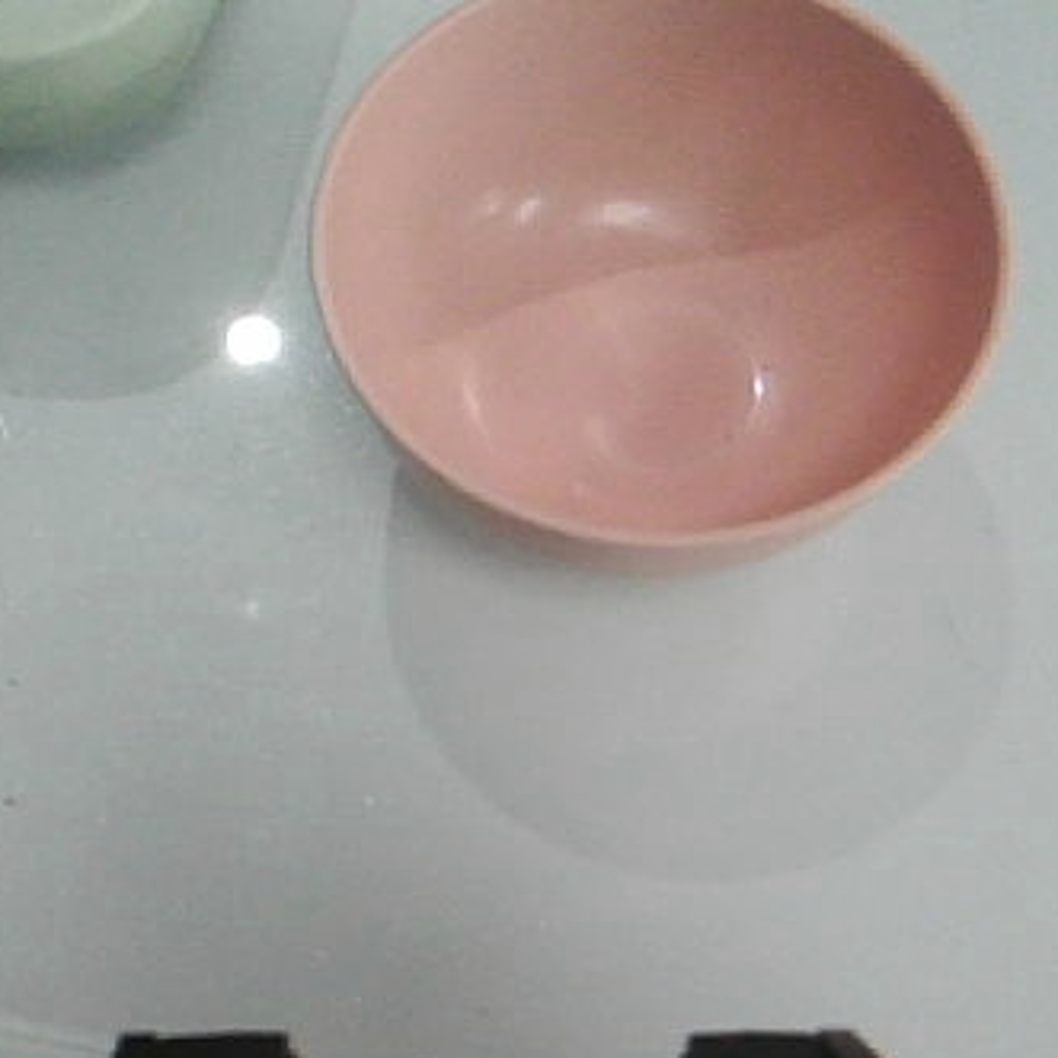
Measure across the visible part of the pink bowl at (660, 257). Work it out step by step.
Physical span ≈ 13.3 cm
Opposite edges: (318, 274), (1002, 274)
Span in pixels = 1002 − 318 = 684 px
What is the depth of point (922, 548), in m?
0.350
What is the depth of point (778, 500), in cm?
32.6
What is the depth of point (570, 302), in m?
0.360
